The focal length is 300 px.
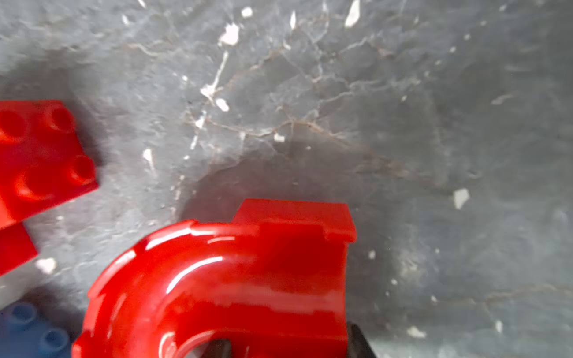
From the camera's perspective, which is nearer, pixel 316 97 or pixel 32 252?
pixel 316 97

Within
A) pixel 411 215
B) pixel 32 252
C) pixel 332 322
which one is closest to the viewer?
pixel 332 322

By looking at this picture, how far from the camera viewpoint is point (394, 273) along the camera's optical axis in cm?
10.1

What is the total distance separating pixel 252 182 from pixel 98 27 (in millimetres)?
68

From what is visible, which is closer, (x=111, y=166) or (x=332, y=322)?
(x=332, y=322)

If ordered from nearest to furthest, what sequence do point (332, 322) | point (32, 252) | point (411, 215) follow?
point (332, 322) → point (411, 215) → point (32, 252)

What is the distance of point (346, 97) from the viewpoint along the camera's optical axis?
0.292 feet

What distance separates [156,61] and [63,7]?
34mm

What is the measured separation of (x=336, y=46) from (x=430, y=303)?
8.5 centimetres

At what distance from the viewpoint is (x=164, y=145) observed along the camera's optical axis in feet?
0.33

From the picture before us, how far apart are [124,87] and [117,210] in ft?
0.14

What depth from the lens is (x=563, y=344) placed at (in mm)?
98

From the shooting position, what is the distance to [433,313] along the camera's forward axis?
10.2 cm

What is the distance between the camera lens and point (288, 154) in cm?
9.6

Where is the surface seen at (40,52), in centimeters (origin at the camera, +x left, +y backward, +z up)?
(8.3, -10.0, 4.0)

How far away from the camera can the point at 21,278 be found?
12.6 centimetres

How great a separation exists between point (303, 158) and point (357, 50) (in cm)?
3.4

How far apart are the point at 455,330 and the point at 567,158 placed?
6.2 cm

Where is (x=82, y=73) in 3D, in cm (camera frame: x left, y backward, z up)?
(6.8, -10.0, 3.3)

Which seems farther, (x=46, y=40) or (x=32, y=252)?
(x=32, y=252)

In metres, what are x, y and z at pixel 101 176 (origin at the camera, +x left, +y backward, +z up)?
(0.066, -0.108, 0.001)

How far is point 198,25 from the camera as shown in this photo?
9.0 cm

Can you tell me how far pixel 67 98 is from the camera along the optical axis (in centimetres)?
10.3
